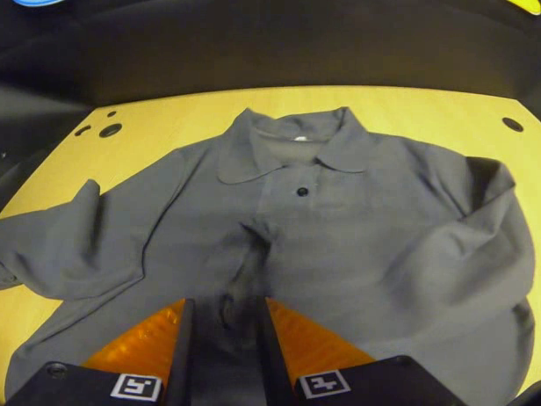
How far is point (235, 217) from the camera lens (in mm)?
316

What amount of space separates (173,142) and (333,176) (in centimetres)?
27.1

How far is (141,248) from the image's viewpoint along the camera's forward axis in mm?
282

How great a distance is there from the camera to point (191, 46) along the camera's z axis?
1.413 ft

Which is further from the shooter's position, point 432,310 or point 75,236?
point 75,236

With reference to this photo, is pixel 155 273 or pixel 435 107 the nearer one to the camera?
pixel 155 273

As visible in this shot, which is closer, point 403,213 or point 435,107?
point 403,213

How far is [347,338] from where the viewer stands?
19.4cm

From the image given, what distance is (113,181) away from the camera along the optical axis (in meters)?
0.396

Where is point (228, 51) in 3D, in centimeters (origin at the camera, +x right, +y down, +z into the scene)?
(-6.5, -31.7, 44.9)

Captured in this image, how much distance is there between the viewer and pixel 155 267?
26.9 cm

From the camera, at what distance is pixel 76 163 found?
44.6 centimetres

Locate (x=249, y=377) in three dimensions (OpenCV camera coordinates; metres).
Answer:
(-0.008, 0.153, 0.180)

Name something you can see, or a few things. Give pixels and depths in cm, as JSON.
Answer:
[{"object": "grey polo shirt", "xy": [337, 211], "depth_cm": 31.6}]

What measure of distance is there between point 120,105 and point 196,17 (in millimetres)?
351

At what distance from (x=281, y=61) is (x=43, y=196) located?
531 mm

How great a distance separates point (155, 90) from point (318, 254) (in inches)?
20.51

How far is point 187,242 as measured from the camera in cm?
29.1
